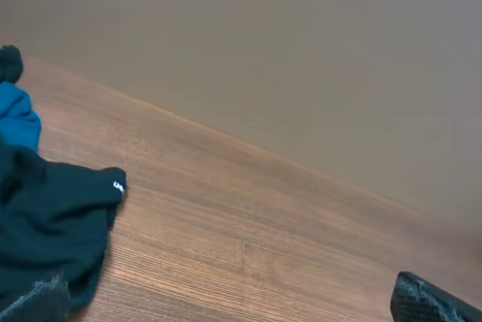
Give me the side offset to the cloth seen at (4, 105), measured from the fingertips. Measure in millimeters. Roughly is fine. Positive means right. -269
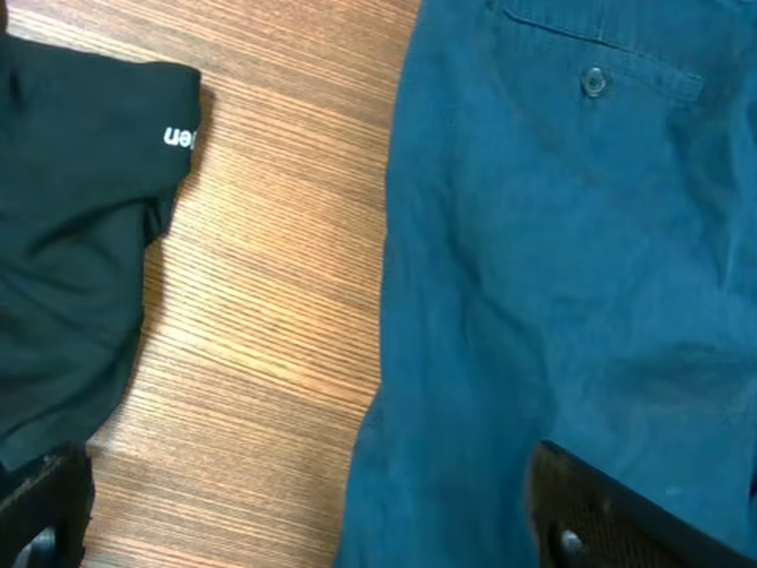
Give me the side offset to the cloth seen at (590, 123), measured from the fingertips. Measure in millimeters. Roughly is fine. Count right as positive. +146
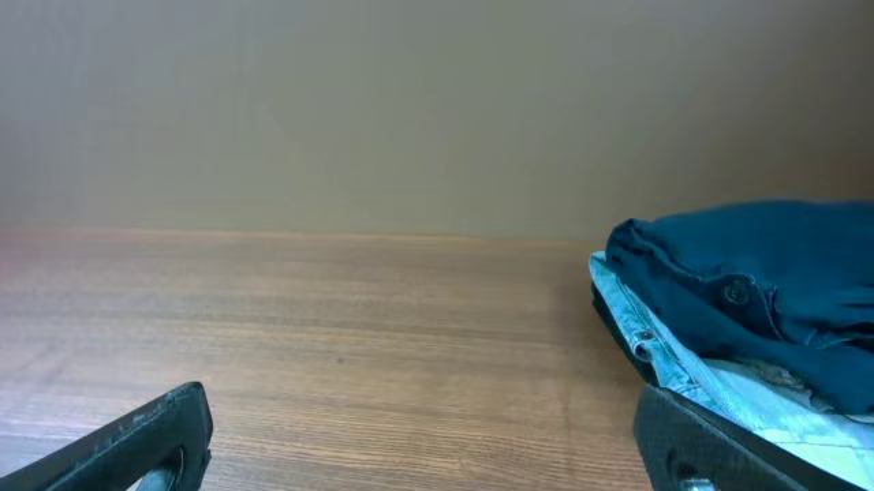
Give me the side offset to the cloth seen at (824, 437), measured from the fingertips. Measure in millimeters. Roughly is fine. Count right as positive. +211
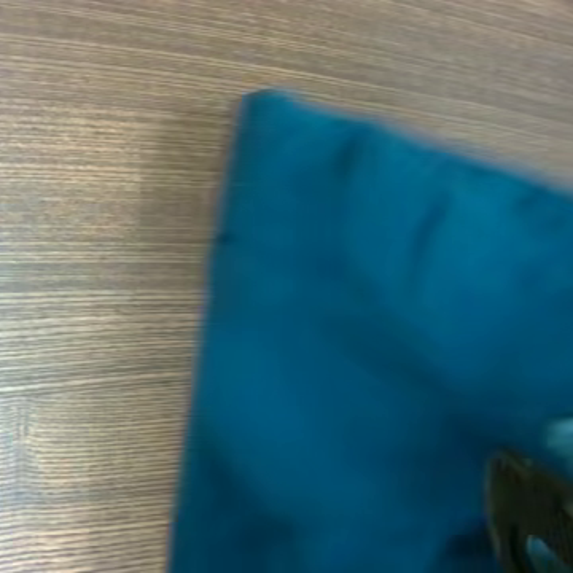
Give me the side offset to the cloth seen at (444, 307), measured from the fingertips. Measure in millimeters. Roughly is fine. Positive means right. +120
